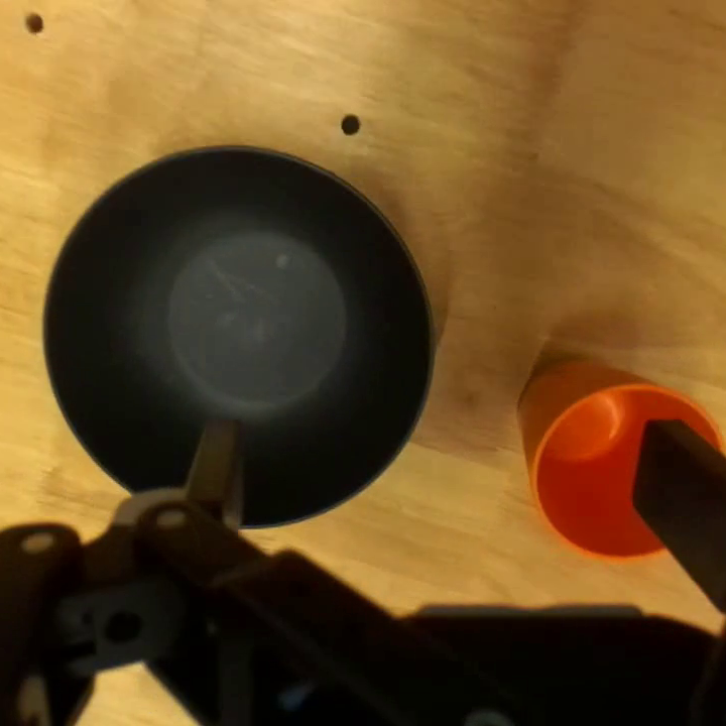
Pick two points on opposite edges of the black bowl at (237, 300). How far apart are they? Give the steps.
Actual size ≈ 17.1 cm
Opposite edges: (52, 275), (425, 389)
Size in the image = √((425 - 52)² + (389 - 275)²) = 390 px
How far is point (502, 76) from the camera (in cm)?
34.5
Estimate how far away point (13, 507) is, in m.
0.428
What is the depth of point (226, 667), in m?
0.097
